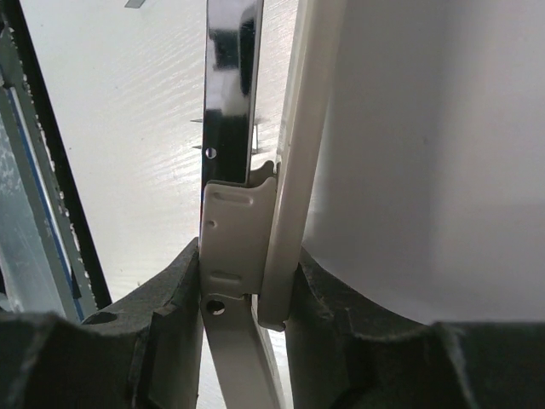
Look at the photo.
Question: How far is the spot at (x=163, y=91) from me, looking through this camera?
Answer: 0.185 m

Question: How far away does the spot at (x=88, y=210) sit from the point where this was shot?
Answer: 0.305 m

Question: For this image, determine the depth of the spot at (x=351, y=72).
Answer: 0.116 m

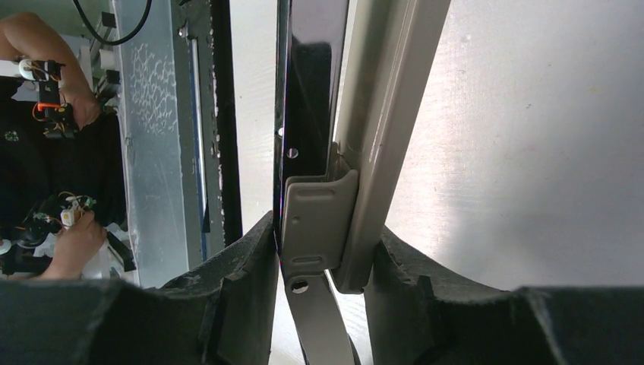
Question: How far is the spot at (x=544, y=217) from me, looking through this camera?
Answer: 0.128 m

Question: How far away does the spot at (x=520, y=42) sit from the point where this was shot?
Answer: 0.129 m

Question: For this image, determine the depth of the spot at (x=606, y=309).
Answer: 0.032 m

